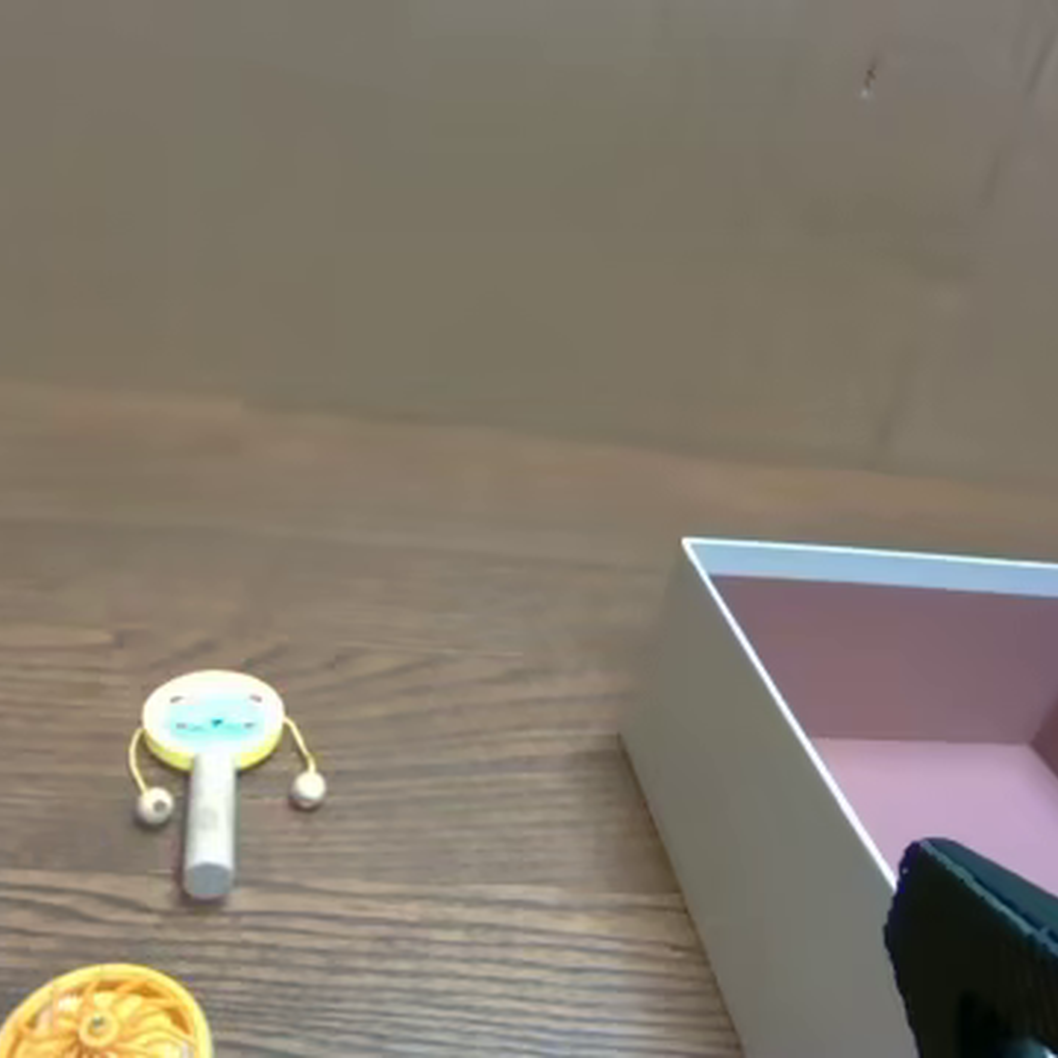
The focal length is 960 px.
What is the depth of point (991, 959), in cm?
7.9
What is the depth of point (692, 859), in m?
0.31
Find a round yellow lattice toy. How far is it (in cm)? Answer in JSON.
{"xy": [113, 1012], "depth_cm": 22.7}
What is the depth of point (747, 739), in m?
0.28
